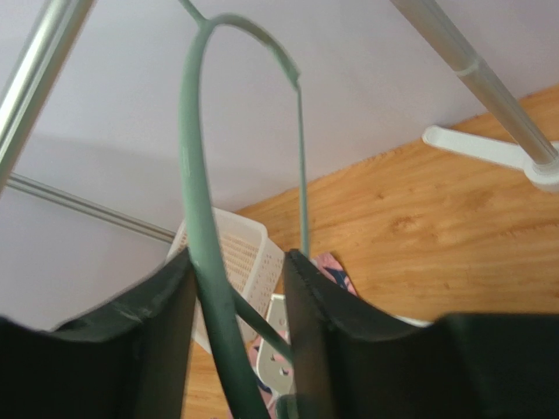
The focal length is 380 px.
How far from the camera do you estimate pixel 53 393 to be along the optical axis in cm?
4.2

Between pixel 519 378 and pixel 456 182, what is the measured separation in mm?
616

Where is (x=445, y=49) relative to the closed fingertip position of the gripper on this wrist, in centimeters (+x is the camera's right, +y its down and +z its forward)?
(14.4, -14.2, 15.6)

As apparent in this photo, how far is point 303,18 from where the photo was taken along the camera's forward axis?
0.466 meters

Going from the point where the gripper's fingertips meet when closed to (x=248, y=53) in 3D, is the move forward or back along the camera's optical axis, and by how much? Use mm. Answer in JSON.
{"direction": "forward", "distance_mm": 370}

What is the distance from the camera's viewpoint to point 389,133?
664 mm

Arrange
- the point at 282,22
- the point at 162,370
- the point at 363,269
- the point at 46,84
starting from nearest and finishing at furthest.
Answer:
the point at 162,370
the point at 46,84
the point at 282,22
the point at 363,269

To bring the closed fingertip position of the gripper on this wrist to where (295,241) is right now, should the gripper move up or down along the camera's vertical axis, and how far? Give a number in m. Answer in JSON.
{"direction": "down", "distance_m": 0.050}

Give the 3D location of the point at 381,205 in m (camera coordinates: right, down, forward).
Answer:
(0.176, -0.008, 0.679)

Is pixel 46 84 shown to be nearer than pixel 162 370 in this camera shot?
No

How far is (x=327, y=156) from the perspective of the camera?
743mm

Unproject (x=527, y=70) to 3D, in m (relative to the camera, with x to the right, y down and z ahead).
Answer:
(0.326, -0.185, 0.526)

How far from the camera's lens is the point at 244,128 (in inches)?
26.56

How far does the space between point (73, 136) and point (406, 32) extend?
2.048ft

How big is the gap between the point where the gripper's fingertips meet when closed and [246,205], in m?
0.817

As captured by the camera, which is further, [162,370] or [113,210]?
[113,210]

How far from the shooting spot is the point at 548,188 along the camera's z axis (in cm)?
49.8

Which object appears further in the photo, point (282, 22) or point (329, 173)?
point (329, 173)

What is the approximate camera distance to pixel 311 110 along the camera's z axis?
2.036 ft

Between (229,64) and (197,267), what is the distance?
1.575 feet

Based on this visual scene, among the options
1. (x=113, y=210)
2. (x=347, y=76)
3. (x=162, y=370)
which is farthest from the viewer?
(x=113, y=210)

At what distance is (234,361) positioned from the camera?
0.106 m

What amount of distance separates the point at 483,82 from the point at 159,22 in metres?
0.384

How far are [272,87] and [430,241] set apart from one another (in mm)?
336

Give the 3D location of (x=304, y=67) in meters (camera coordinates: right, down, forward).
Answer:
(0.034, -0.202, 0.537)

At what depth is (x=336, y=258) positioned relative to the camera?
0.704 m

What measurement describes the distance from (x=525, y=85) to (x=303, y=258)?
572mm
